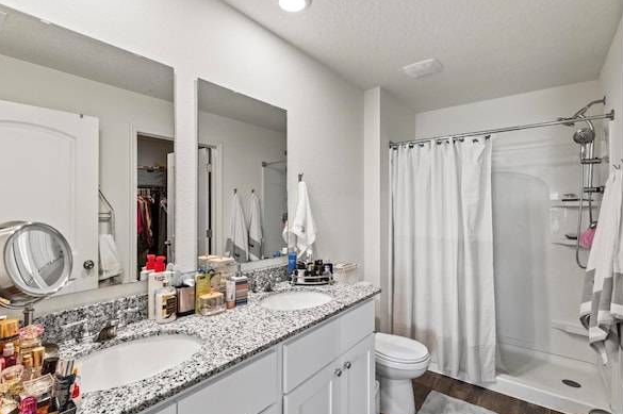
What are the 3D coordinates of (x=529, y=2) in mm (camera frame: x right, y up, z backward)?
(1135, 1062, -1597)

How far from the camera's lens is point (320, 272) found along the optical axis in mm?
1941

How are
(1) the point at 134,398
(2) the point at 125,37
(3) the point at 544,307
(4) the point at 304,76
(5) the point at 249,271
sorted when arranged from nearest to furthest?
(1) the point at 134,398, (2) the point at 125,37, (5) the point at 249,271, (4) the point at 304,76, (3) the point at 544,307

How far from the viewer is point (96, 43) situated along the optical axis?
121cm

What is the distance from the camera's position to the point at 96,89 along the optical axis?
1.21 m

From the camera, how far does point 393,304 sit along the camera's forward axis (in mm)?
2848

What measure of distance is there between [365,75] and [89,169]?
202 cm

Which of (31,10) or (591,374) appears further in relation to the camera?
(591,374)

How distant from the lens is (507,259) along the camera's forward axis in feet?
9.69

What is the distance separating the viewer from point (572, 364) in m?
2.62

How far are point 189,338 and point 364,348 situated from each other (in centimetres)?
93

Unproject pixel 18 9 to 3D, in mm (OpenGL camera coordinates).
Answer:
(-939, 637, -1043)

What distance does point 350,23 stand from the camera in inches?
72.0

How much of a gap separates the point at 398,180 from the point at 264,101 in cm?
146

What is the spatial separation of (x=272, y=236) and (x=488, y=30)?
5.91ft

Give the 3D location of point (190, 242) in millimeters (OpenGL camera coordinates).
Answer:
(-564, -164, -1495)

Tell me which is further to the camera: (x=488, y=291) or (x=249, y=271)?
(x=488, y=291)

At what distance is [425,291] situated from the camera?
267 centimetres

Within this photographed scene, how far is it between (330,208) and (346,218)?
0.25 m

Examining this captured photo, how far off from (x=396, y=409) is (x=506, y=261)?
1779 mm

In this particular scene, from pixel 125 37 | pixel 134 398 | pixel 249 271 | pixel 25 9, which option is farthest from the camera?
pixel 249 271

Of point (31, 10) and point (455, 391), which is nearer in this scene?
point (31, 10)

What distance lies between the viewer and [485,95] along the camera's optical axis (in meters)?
2.88
